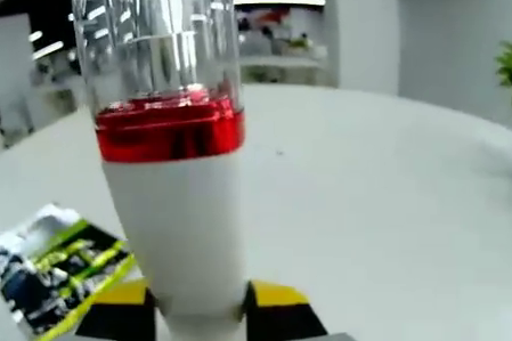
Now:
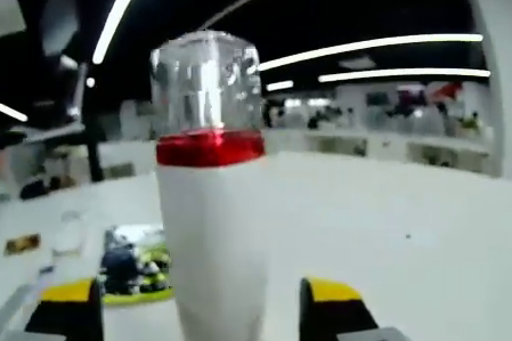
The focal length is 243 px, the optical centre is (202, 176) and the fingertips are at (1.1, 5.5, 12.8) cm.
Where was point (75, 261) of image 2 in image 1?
out of view
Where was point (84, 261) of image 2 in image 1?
out of view
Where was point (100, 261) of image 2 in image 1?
[2, 296]
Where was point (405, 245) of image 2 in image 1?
[278, 165]
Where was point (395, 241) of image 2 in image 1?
[267, 160]
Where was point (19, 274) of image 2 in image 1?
out of view
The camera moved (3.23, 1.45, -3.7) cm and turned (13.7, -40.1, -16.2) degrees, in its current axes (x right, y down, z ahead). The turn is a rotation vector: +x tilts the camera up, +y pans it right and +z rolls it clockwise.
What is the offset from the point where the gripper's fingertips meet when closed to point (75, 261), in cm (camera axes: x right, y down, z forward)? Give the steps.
In image 1: out of view, so can't triangulate
Estimated depth ≈ 23.7 cm
Right of the camera ≈ -14.4 cm
Down from the camera ≈ 9.7 cm
Offset = (right, down, depth) - fingertips = (-14.4, 9.7, 23.7) - (1.1, 5.5, 12.8) = (-15.5, 4.2, 10.9) cm
Between the fingers? no
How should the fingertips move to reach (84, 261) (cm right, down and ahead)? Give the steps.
In image 1: out of view, so can't triangulate
Estimated depth ≈ 23.7 cm
Right of the camera ≈ -13.1 cm
Down from the camera ≈ 9.5 cm
Offset = (right, down, depth) - fingertips = (-13.1, 9.5, 23.7) - (1.1, 5.5, 12.8) = (-14.2, 4.0, 10.9) cm
Between the fingers? no
